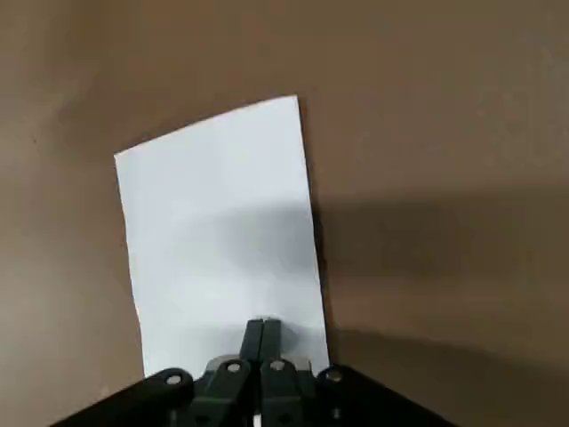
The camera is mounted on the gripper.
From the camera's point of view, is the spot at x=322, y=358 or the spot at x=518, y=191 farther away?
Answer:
the spot at x=322, y=358
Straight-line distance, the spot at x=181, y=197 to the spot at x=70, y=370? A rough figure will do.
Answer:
22 cm
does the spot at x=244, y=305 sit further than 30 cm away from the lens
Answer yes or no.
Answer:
no
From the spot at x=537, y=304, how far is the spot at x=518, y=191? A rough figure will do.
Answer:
4 cm
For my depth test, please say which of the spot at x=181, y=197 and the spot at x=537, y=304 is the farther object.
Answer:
the spot at x=181, y=197
